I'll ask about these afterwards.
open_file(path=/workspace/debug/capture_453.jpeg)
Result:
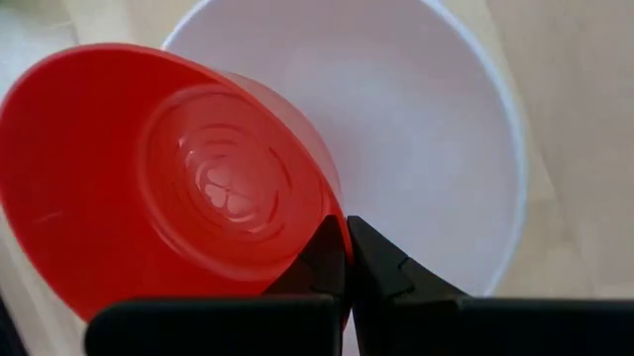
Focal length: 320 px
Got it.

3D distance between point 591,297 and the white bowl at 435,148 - 10.2cm.
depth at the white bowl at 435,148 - 15.6cm.
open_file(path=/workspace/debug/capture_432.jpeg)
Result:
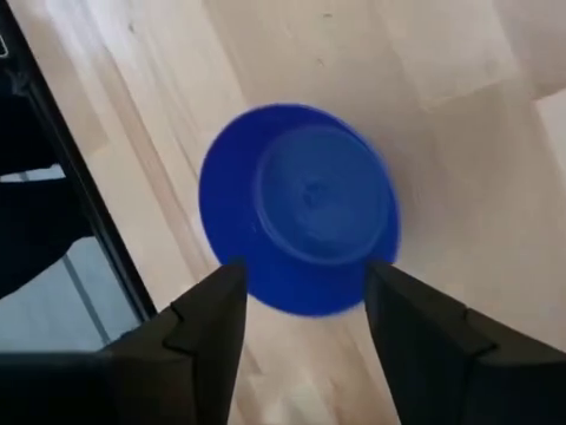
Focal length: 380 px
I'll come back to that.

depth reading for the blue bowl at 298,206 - 24.4cm.
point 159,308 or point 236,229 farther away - Point 159,308.
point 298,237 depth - 24.9cm.
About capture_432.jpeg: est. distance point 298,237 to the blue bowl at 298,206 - 2.1cm.
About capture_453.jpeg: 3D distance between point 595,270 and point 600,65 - 9.0cm.
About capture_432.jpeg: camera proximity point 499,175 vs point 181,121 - Point 499,175.
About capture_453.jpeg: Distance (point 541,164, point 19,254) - 41.1cm.
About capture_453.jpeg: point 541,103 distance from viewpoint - 14.0cm.
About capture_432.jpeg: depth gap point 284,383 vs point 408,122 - 8.6cm.
